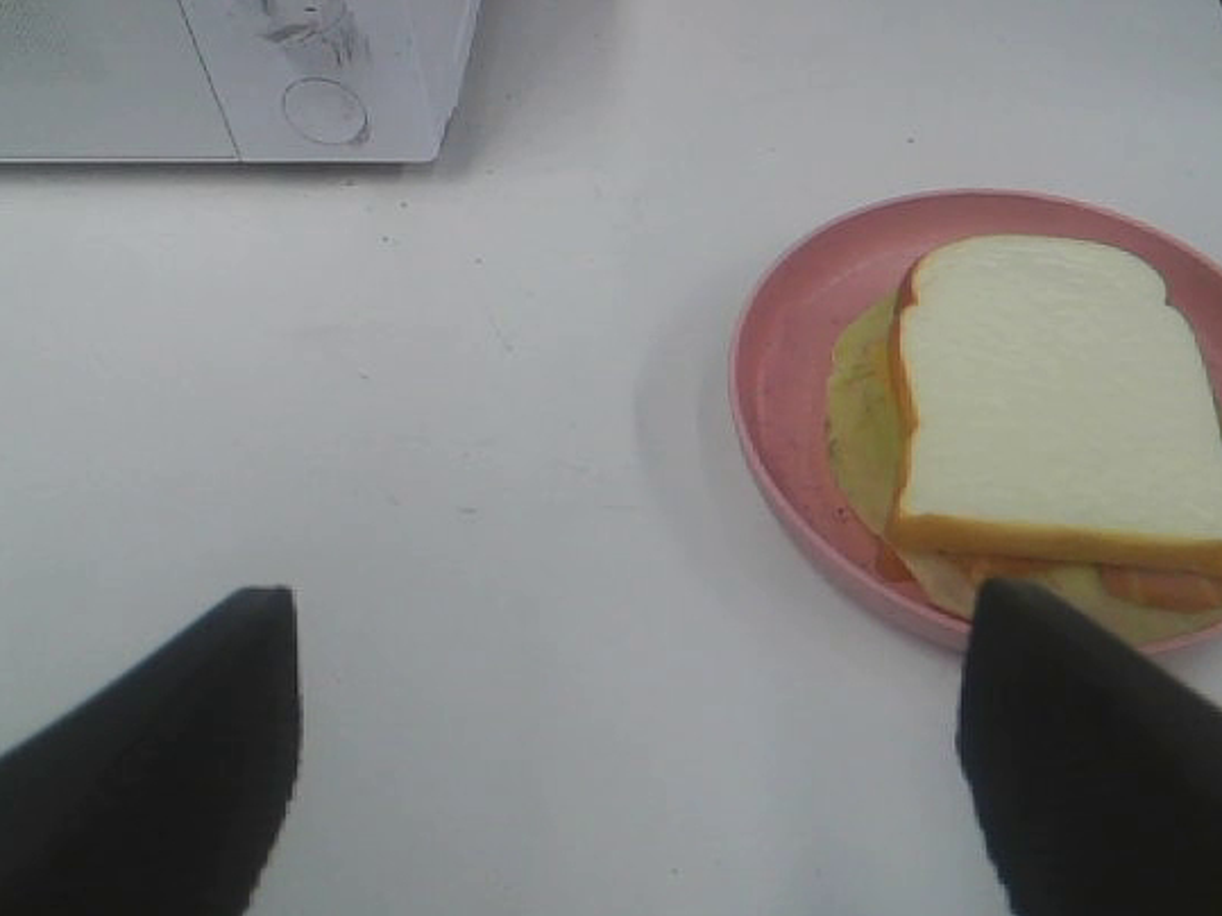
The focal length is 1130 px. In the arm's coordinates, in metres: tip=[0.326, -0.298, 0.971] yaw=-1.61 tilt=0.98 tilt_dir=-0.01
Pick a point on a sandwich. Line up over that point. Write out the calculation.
Sandwich: pixel (1062, 416)
Going straight down, the gripper lands: below the image
Error right in the image: about 0.141 m
Error up in the image: about 0.162 m
Image right, in the arm's axes = (cos(yaw), sin(yaw)) = (cos(-1.61), sin(-1.61)) = (-0.039, -0.999)
Image up, in the arm's axes = (-sin(yaw), cos(yaw)) = (0.999, -0.039)
Move = error right * image right + error up * image up = 0.141 * (-0.039, -0.999) + 0.162 * (0.999, -0.039) = (0.156, -0.147) m
Target = tip + move = (0.326, -0.298) + (0.156, -0.147) = (0.482, -0.445) m
Length of the move = sqrt(0.156^2 + (-0.147)^2) = 0.214 m
Already lined up (within 0.02 m)? 0.214 >= 0.02, so no
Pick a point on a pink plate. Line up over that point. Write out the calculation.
Pink plate: pixel (787, 357)
Going straight down, the gripper lands: below the image
Error right in the image: about 0.060 m
Error up in the image: about 0.223 m
Image right, in the arm's axes = (cos(yaw), sin(yaw)) = (cos(-1.61), sin(-1.61)) = (-0.039, -0.999)
Image up, in the arm's axes = (-sin(yaw), cos(yaw)) = (0.999, -0.039)
Move = error right * image right + error up * image up = 0.060 * (-0.039, -0.999) + 0.223 * (0.999, -0.039) = (0.220, -0.069) m
Target = tip + move = (0.326, -0.298) + (0.220, -0.069) = (0.546, -0.367) m
Length of the move = sqrt(0.220^2 + (-0.069)^2) = 0.231 m
Already lined up (within 0.02 m)? 0.231 >= 0.02, so no
